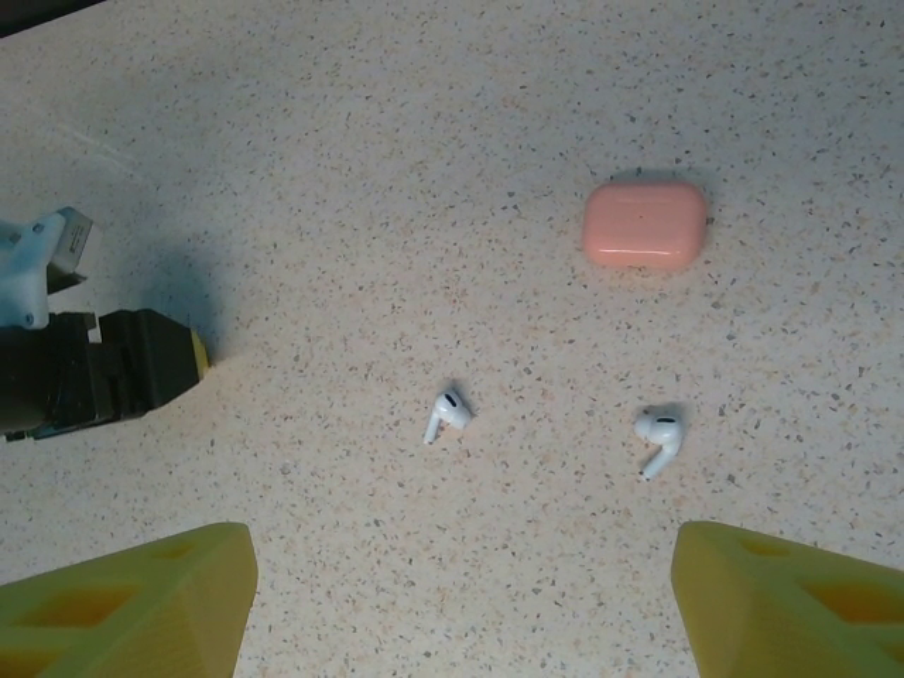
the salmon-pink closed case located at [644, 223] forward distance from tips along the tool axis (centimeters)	20.4
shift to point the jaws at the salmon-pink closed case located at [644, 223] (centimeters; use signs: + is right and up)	+9.2, +0.5
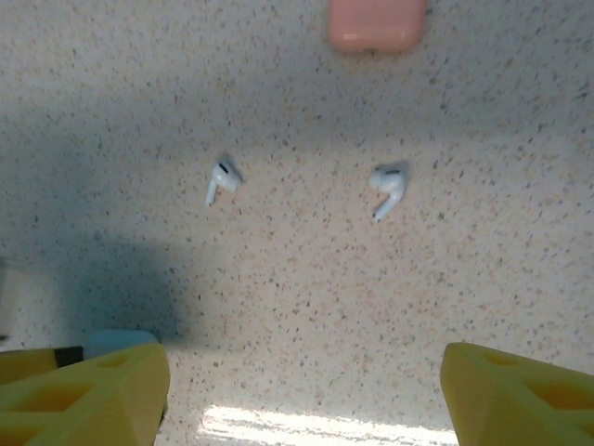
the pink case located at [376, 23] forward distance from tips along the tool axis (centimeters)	17.7
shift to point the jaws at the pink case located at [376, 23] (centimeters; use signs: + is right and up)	+4.4, +8.6
